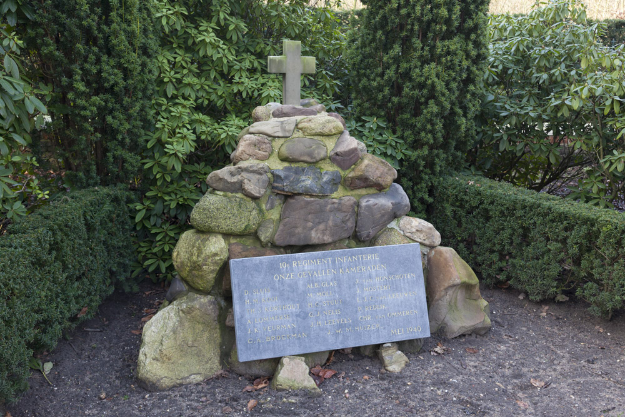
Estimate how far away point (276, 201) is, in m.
3.548
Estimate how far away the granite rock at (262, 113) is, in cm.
400.4
